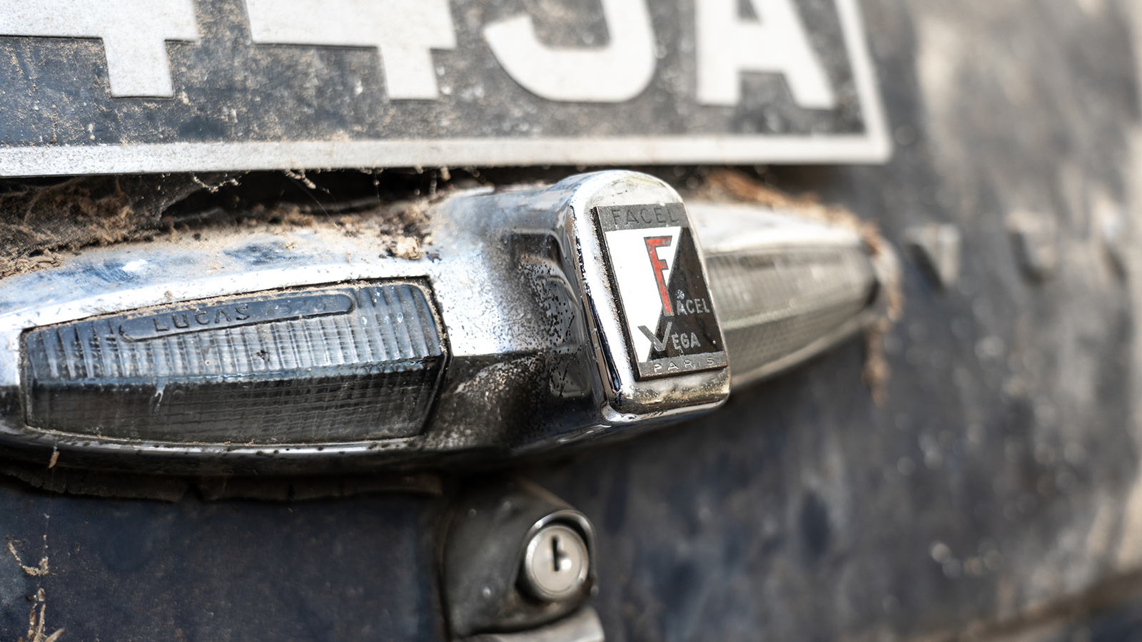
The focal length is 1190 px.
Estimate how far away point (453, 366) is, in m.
0.258
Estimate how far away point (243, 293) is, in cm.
24.8
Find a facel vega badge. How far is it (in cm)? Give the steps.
Pixel: (662, 290)
Endpoints: (634, 206), (689, 370)
Size in pixels = sqrt((689 - 634)^2 + (370 - 206)^2) = 173 px
Physical size: about 3.6 cm
Distance from the camera = focal length * physical size / size in pixels = 1190 * 3.6 / 173 = 24.8 cm
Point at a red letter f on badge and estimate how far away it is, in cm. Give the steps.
Pixel: (660, 269)
Endpoints: (654, 237), (668, 315)
Size in pixels = sqrt((668 - 654)^2 + (315 - 237)^2) = 79 px
Physical size: about 1.7 cm
Distance from the camera = focal length * physical size / size in pixels = 1190 * 1.7 / 79 = 25.6 cm
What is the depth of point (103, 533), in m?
0.257
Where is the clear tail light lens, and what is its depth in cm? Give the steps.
Pixel: (243, 369)
Endpoints: (26, 383), (445, 355)
Size in pixels = sqrt((445 - 26)^2 + (383 - 355)^2) = 420 px
Physical size: about 8.6 cm
Distance from the camera = focal length * physical size / size in pixels = 1190 * 8.6 / 420 = 24.4 cm
